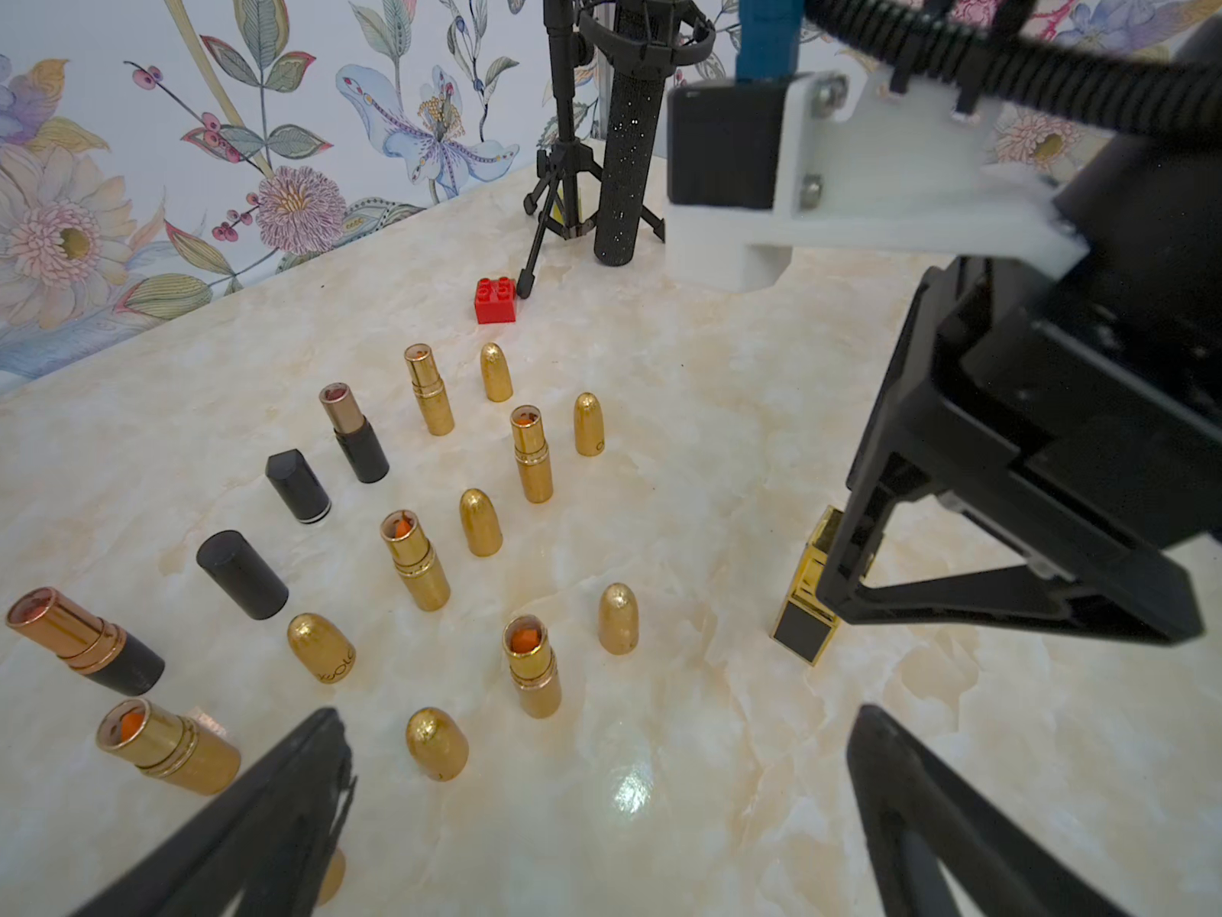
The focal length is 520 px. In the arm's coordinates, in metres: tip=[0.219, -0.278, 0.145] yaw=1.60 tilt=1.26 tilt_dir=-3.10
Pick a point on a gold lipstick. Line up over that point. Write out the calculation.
Gold lipstick: at (416, 562)
Where the gripper would land: (611, 872)
Error right in the picture ~ -0.089 m
Error up in the picture ~ 0.104 m
Picture right, in the arm's axes = (cos(yaw), sin(yaw)) = (cos(1.60), sin(1.60)) = (-0.029, 1.000)
Picture up, in the arm's axes = (-sin(yaw), cos(yaw)) = (-1.000, -0.029)
Move = error right * picture right + error up * picture up = -0.089 * (-0.029, 1.000) + 0.104 * (-1.000, -0.029) = (-0.101, -0.092) m
Goal = tip + move = (0.219, -0.278) + (-0.101, -0.092) = (0.118, -0.370) m
Distance to move = sqrt((-0.101)**2 + (-0.092)**2) = 0.137 m
Lined up before moving (within 0.02 m)? 0.137 >= 0.02, so no
